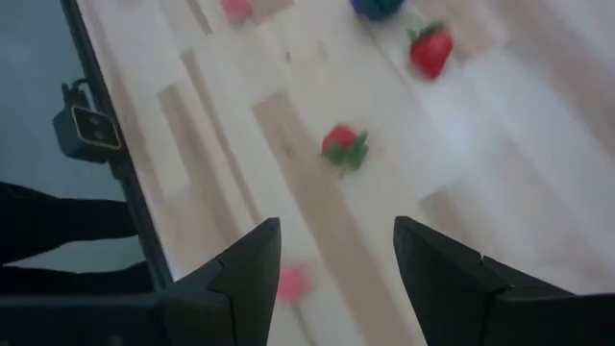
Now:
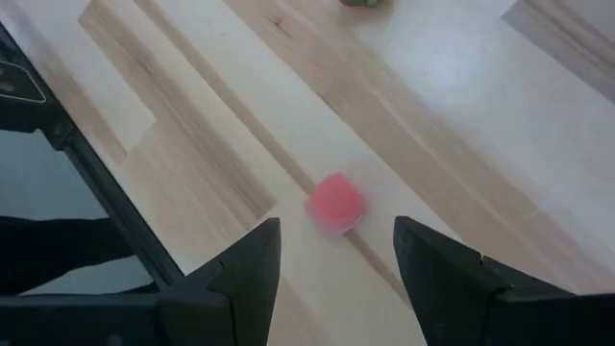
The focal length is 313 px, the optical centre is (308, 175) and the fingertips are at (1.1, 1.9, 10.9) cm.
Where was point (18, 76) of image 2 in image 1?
[107, 126]
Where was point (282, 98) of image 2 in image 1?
[276, 199]
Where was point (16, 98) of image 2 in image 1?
[102, 144]
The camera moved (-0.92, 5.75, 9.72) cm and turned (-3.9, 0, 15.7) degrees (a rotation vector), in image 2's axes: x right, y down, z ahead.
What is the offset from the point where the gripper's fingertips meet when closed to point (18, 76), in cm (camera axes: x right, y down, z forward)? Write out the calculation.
Same point in image 1: (107, 126)
Lens distortion: small
Without the rotation = (107, 126) rotated by (3.9, 0, -15.7) degrees = (97, 161)
Disparity in y = 161 - 76 = 85 px
Pixels from centre = 161 - 175 = -14 px
Depth = (focal length · move down - pixels from centre · move ahead) / disparity = (313 · 5.75 - (-14) · 9.72) / 85 = (1799.75 - (-136.08)) / 85 = 1935.83 / 85 = 22.8 cm
Right of the camera ≈ -21.4 cm
Down from the camera ≈ -7.3 cm
Offset = (right, down, depth) - fingertips = (-21.4, -7.3, 22.8) - (1.1, 1.9, 10.9) = (-22.5, -9.2, 11.9) cm
Between the fingers? no
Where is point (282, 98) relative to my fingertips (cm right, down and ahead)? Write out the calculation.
Same point in image 1: (276, 199)
Lens distortion: small
Without the rotation = (276, 199) rotated by (3.9, 0, -15.7) degrees = (281, 186)
Disparity in y = 186 - 98 = 88 px
Pixels from centre = 186 - 175 = 11 px
Depth = (focal length · move down - pixels from centre · move ahead) / disparity = (313 · 5.75 - 11 · 9.72) / 88 = (1799.75 - 106.92) / 88 = 1692.83 / 88 = 19.2 cm
Right of the camera = (x - centre x) · depth / focal length = (282 - 308) · 19.2 / 313 = -1.6 cm
Down from the camera = (y - centre y) · depth / focal length = (98 - 175) · 19.2 / 313 = -4.7 cm
Offset = (right, down, depth) - fingertips = (-1.6, -4.7, 19.2) - (1.1, 1.9, 10.9) = (-2.7, -6.6, 8.3) cm
Between the fingers? no
